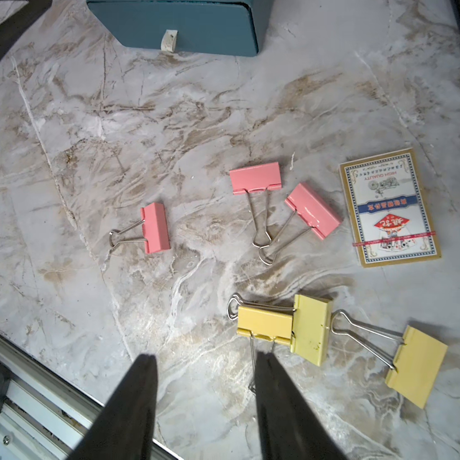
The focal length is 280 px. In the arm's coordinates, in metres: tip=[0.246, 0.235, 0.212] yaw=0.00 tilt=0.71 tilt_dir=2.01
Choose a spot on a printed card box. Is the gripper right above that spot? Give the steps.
Printed card box: pixel (388, 208)
Spot straight below the gripper: (277, 297)
Gap right in the image: about 0.097 m
Gap up in the image: about 0.076 m
Image right, in the arm's axes = (cos(yaw), sin(yaw)) = (cos(0.00), sin(0.00)) = (1.000, 0.000)
Image up, in the arm's axes = (-sin(yaw), cos(yaw)) = (0.000, 1.000)
Move = gap right * image right + gap up * image up = 0.097 * (1.000, 0.000) + 0.076 * (0.000, 1.000) = (0.097, 0.076) m
Target = tip + move = (0.246, 0.235) + (0.097, 0.076) = (0.343, 0.311) m
Length of the move = sqrt(0.097^2 + 0.076^2) = 0.123 m
Lined up (within 0.02 m)? 0.123 >= 0.02, so no
